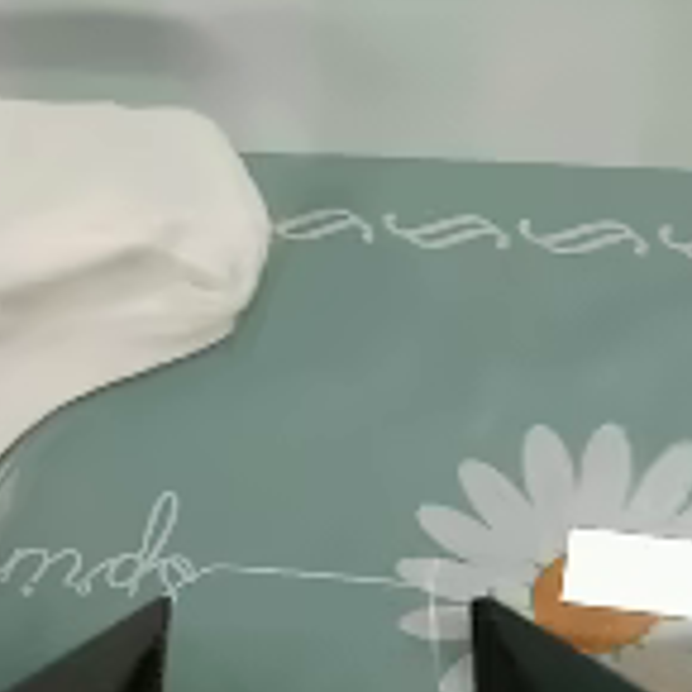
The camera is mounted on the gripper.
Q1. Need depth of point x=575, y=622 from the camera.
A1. In camera coordinates, point x=575, y=622 has a depth of 0.336 meters.

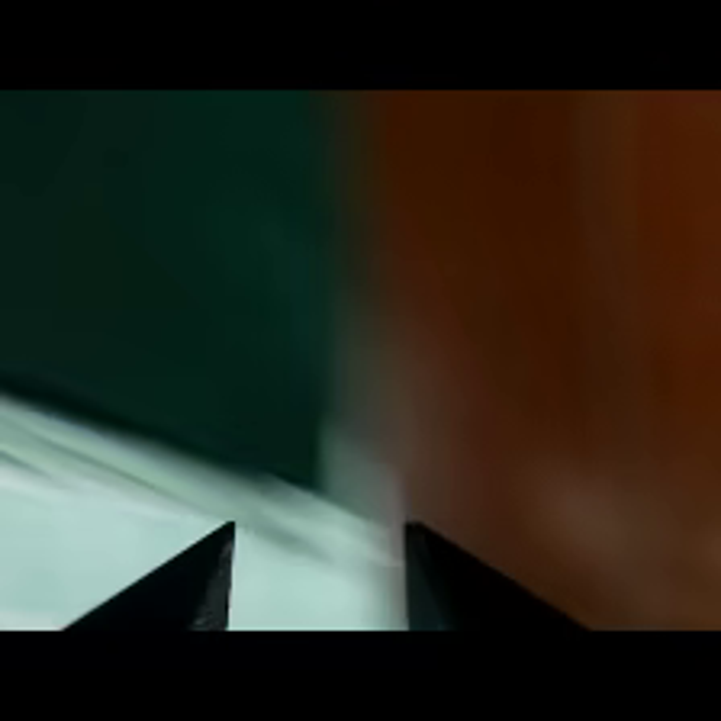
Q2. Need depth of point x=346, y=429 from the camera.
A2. In camera coordinates, point x=346, y=429 has a depth of 0.389 meters.

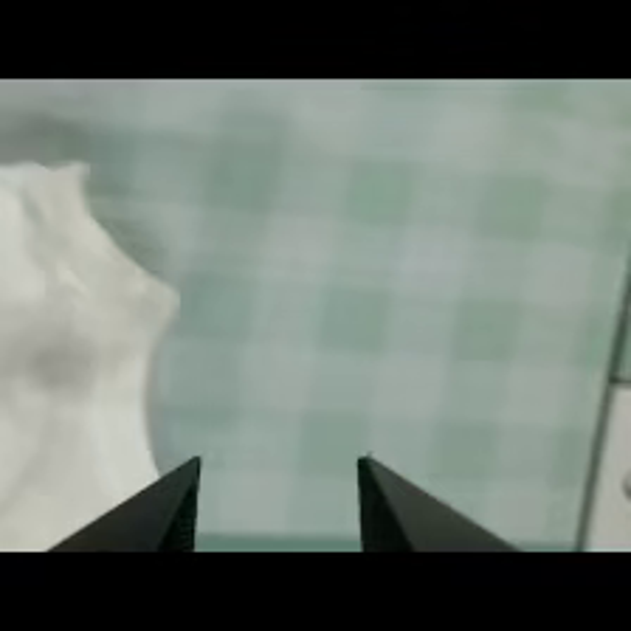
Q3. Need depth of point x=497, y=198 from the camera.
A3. In camera coordinates, point x=497, y=198 has a depth of 0.394 meters.

